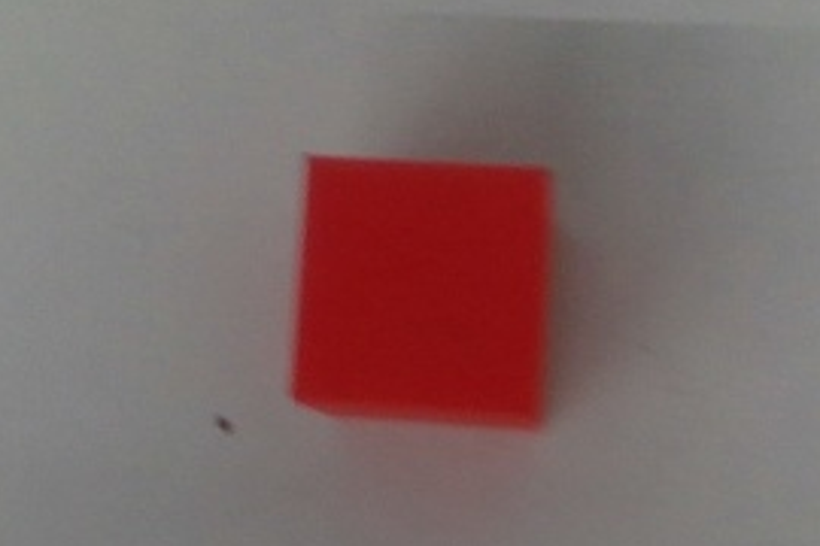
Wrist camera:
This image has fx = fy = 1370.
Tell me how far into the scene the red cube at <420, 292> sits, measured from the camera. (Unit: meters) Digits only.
0.278
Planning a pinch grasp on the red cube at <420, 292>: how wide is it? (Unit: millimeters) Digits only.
51
